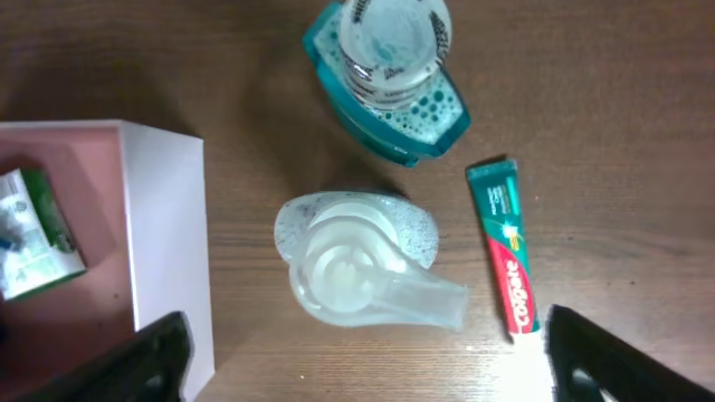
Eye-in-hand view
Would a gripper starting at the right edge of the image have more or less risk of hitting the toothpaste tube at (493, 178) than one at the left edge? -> More.
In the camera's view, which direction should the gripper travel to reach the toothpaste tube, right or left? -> Right.
